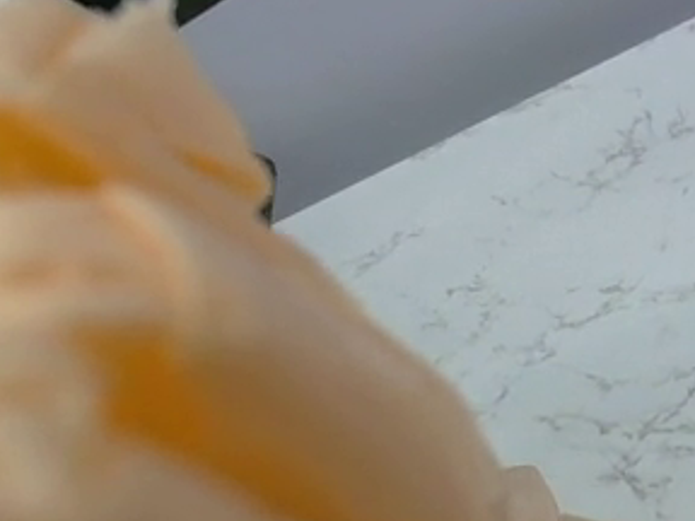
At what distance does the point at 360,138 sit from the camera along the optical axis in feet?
2.548

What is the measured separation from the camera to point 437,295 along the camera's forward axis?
58.4 centimetres

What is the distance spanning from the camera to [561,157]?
634 mm

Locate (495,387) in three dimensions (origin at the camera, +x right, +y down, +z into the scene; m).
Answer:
(0.080, 0.069, 0.509)

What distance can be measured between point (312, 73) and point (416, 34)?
3.28 inches

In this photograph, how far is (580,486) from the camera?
1.446ft

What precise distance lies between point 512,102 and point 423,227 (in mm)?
193

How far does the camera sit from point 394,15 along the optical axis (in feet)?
2.383

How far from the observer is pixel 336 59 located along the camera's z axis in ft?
2.419

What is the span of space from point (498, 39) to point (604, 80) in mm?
106

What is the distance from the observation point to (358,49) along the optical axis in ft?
2.413

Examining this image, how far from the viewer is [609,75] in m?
0.679

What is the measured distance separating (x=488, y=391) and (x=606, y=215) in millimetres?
141

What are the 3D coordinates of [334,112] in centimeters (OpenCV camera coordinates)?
(-1.1, -11.5, 76.1)

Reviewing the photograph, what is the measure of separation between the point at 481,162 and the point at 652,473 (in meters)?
0.293

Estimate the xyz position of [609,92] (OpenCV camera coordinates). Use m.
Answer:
(0.179, -0.113, 0.664)

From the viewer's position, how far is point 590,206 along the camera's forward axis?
1.926 feet
